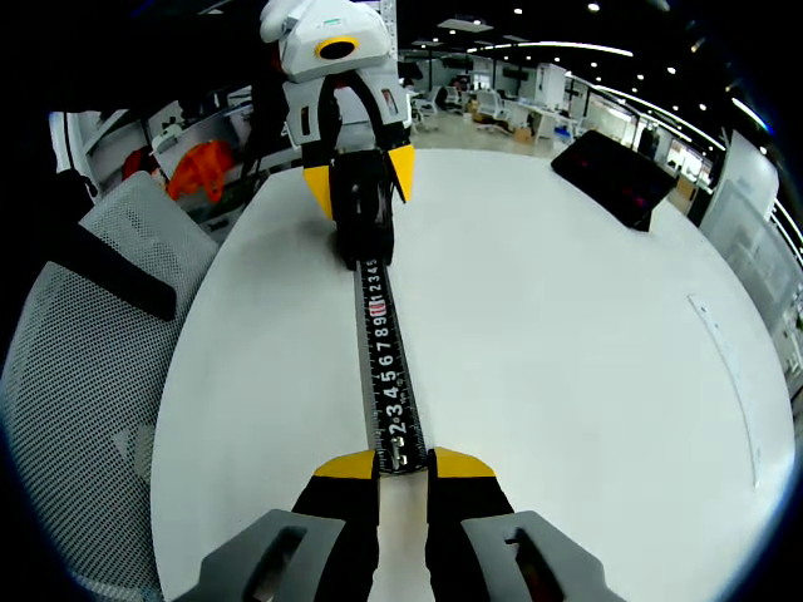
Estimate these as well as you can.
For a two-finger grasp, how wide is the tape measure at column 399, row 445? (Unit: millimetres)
Roughly 23 millimetres.
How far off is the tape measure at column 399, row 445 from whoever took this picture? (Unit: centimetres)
Roughly 11.6 centimetres.
